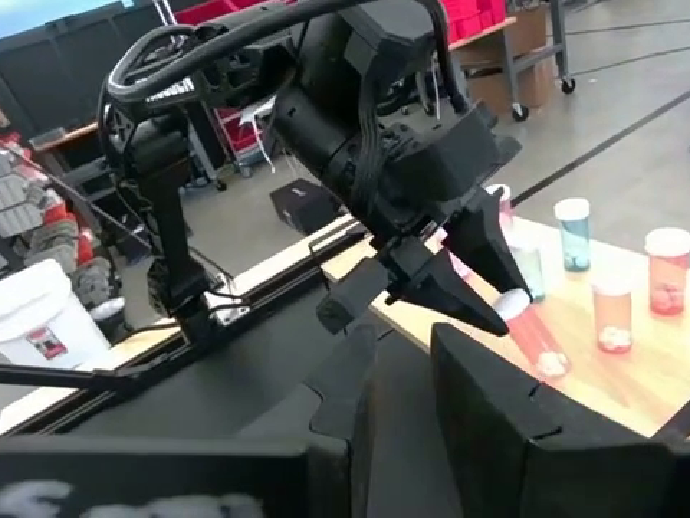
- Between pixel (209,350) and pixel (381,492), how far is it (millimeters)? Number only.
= 404
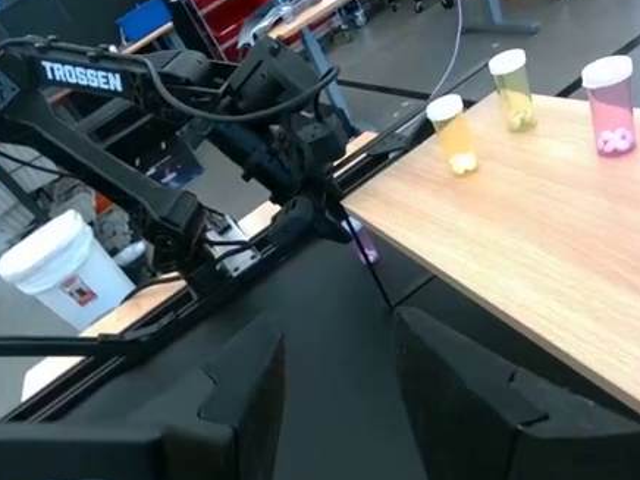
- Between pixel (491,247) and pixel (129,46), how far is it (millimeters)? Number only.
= 4034
